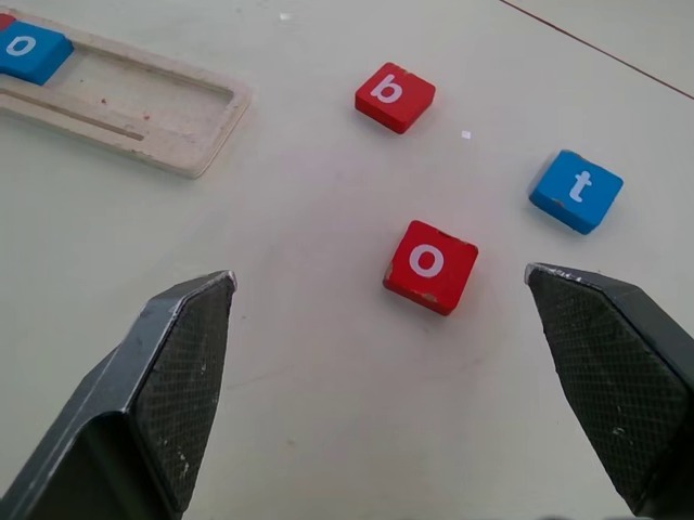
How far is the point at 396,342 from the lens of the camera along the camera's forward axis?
0.542 ft

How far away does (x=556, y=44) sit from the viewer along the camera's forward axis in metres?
0.24

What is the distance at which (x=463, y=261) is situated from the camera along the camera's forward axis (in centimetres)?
17.3

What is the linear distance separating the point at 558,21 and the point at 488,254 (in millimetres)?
172

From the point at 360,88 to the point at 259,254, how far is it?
100 millimetres

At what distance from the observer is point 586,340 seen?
0.08 meters

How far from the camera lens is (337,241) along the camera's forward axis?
185mm

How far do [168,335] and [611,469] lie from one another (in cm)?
7.8

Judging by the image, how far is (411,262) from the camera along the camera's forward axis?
172mm

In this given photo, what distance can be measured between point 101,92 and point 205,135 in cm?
6.6

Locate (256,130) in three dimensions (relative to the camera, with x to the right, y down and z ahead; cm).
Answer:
(-4.3, -6.4, 21.3)

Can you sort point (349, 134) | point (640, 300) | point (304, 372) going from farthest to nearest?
point (349, 134) > point (304, 372) > point (640, 300)

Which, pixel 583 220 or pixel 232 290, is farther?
pixel 583 220

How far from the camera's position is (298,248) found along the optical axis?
18.4 cm

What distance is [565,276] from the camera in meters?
0.09

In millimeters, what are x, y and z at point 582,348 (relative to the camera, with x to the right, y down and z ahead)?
(46, 17, 80)

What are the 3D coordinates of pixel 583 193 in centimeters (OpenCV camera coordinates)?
(10.7, -2.9, 18.7)

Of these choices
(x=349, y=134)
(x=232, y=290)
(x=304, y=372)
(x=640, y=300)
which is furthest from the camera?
(x=349, y=134)

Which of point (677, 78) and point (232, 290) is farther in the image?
point (677, 78)

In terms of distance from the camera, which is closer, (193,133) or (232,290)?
(232,290)

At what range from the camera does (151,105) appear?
0.720 ft

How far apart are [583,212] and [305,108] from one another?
0.14 m

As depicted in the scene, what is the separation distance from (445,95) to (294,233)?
0.365 feet
